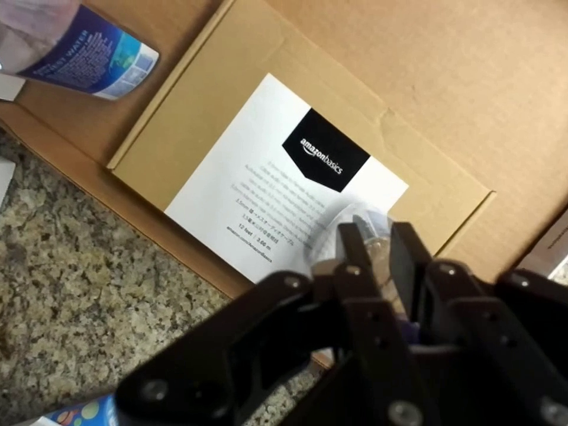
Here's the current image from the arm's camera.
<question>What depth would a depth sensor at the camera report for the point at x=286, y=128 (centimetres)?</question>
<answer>Approximately 30.9 cm.</answer>
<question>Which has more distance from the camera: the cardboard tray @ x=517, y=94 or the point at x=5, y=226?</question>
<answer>The point at x=5, y=226.</answer>
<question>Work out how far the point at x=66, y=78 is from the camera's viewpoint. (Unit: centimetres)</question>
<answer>Approximately 24.9 cm.</answer>
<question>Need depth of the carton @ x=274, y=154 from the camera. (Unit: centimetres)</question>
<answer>Approximately 31.2 cm.</answer>
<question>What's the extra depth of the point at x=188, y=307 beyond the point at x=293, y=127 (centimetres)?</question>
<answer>Approximately 5.7 cm.</answer>
